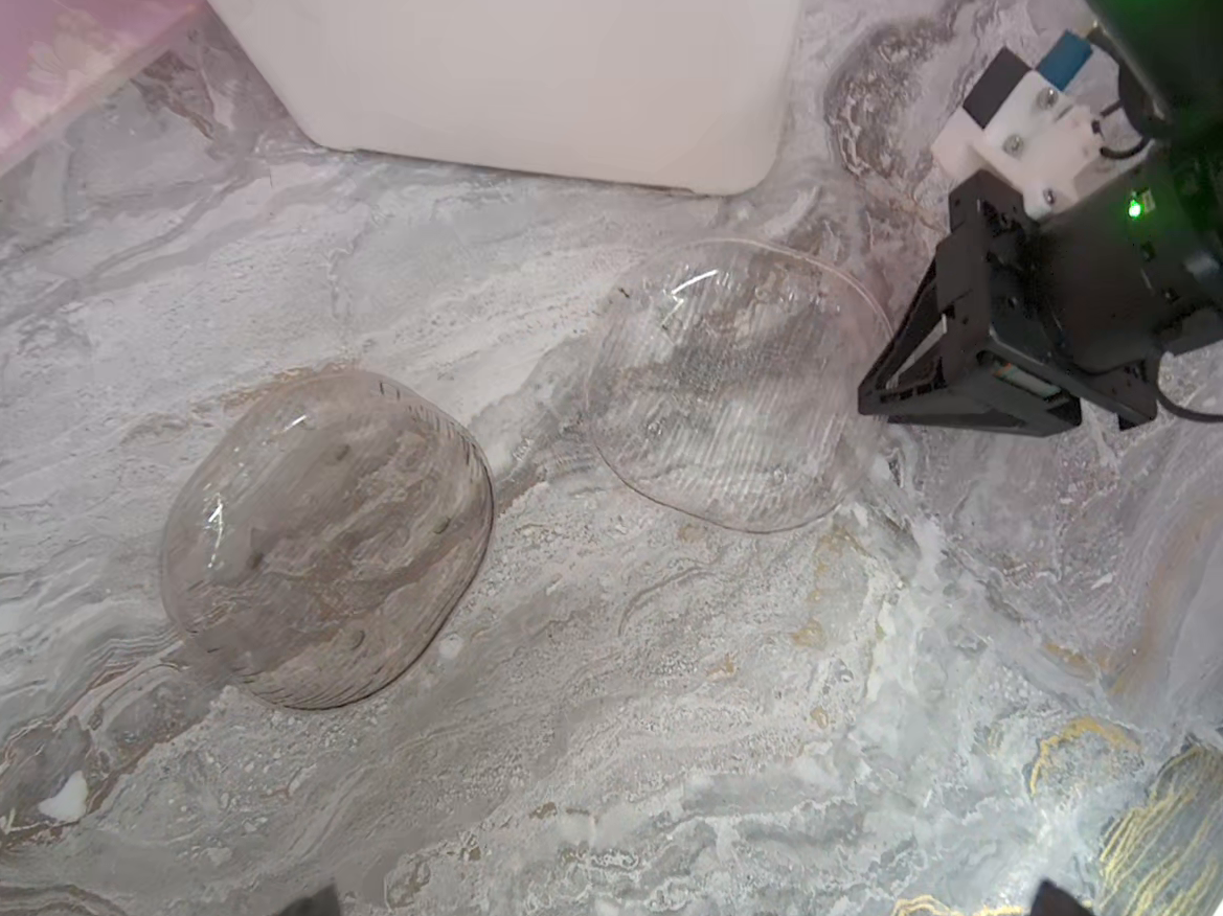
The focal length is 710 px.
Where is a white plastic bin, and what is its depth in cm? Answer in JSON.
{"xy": [580, 44], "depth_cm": 30.9}
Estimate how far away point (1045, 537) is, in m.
0.33
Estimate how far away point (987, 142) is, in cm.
28.3
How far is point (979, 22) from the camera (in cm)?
42.7
